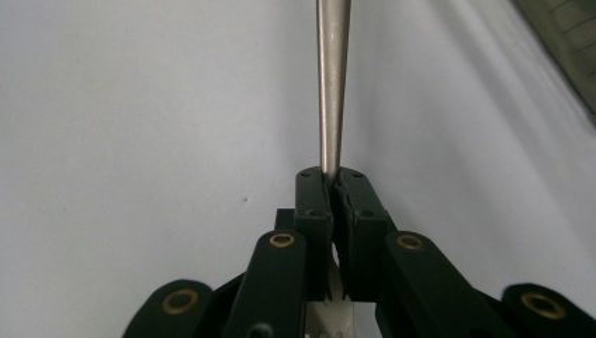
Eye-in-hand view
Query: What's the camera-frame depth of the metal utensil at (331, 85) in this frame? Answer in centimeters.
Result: Roughly 8.1 cm.
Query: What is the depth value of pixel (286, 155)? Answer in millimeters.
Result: Roughly 126 mm from the viewpoint.
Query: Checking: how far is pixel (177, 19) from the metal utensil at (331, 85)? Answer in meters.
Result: 0.091 m
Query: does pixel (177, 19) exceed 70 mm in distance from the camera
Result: Yes
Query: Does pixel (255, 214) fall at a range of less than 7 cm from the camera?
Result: No
